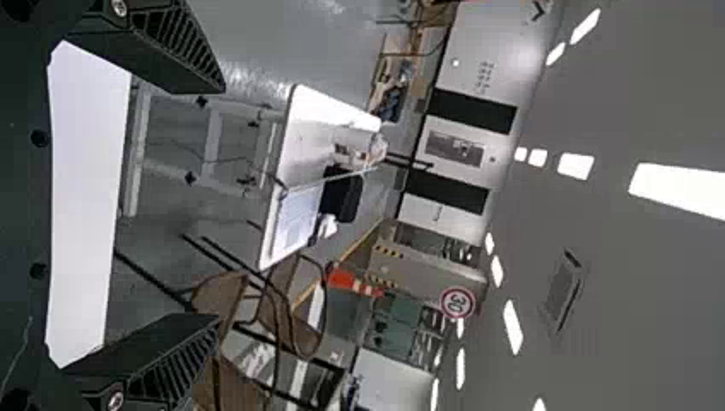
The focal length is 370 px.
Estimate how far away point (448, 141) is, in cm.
933.9
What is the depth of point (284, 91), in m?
2.50
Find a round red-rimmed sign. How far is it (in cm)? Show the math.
Location: (457, 297)
Edge pixels: (440, 303), (474, 303)
Size in pixels = 474 - 440 = 34 px
Actual size ≈ 44.0 cm
Depth = focal length · actual size / size in pixels = 370 · 44.0 / 34 = 478.8 cm
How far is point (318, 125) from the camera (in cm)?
132.2
